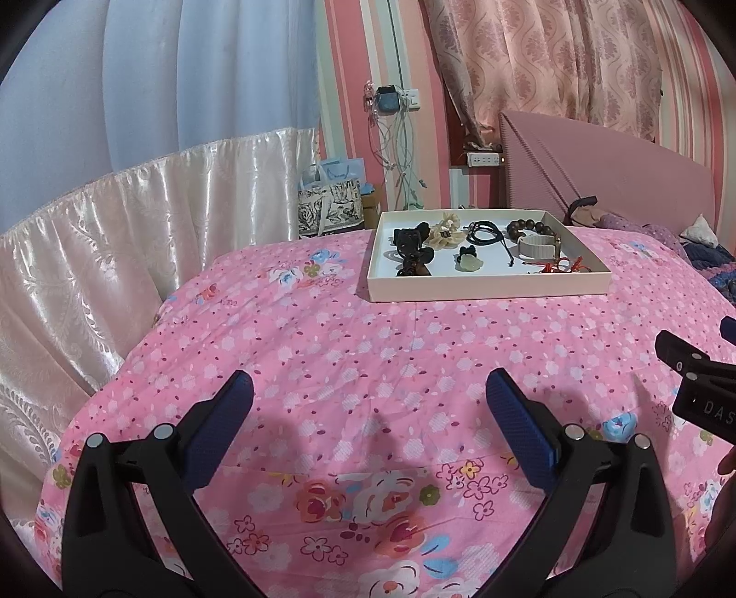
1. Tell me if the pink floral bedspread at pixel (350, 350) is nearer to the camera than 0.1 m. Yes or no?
no
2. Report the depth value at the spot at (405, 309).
0.319 m
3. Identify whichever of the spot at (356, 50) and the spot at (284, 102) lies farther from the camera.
the spot at (356, 50)
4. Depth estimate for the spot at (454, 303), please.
0.316 m
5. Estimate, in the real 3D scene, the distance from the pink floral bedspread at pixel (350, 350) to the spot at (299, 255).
0.248 m
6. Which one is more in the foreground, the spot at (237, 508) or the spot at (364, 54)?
the spot at (237, 508)
